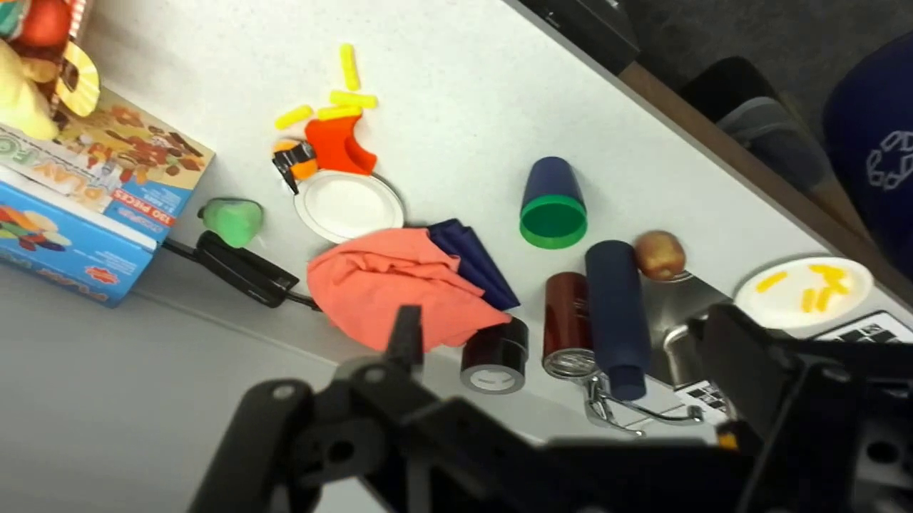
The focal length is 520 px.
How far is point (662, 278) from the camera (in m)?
0.717
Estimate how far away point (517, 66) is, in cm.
56.1
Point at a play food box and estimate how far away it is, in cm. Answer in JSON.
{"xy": [96, 191], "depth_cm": 56.7}
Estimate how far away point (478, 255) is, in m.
0.768
